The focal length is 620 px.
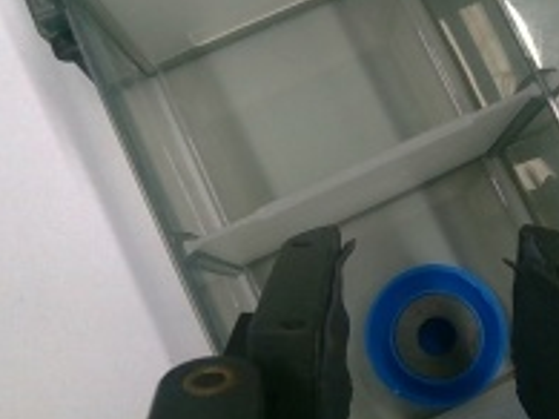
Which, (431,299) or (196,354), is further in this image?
(196,354)

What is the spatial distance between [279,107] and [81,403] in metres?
0.077

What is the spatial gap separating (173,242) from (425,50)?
0.076m

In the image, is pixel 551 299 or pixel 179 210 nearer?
pixel 551 299

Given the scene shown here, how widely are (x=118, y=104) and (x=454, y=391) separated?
0.251ft

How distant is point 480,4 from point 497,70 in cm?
1.7

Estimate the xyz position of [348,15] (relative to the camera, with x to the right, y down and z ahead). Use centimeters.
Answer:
(1.6, -4.4, 14.3)

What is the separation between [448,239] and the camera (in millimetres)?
133

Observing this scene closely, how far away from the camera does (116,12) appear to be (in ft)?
0.392

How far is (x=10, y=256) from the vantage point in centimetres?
14.4

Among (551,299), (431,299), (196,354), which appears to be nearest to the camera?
(551,299)

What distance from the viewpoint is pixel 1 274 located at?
0.144 m

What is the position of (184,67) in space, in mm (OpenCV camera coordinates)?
(-20, -32, 146)

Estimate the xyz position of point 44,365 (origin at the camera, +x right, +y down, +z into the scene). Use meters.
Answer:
(-0.049, 0.034, 0.140)

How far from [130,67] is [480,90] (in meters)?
0.076

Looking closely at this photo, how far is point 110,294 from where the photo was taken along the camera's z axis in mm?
140

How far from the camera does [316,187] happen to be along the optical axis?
96 mm

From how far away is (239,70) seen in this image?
0.145 metres

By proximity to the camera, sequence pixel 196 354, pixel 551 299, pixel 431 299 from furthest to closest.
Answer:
pixel 196 354 → pixel 431 299 → pixel 551 299

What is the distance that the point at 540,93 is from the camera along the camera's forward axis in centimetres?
9.4

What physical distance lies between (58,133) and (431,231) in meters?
0.085

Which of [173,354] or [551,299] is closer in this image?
[551,299]

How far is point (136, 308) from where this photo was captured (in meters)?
0.139
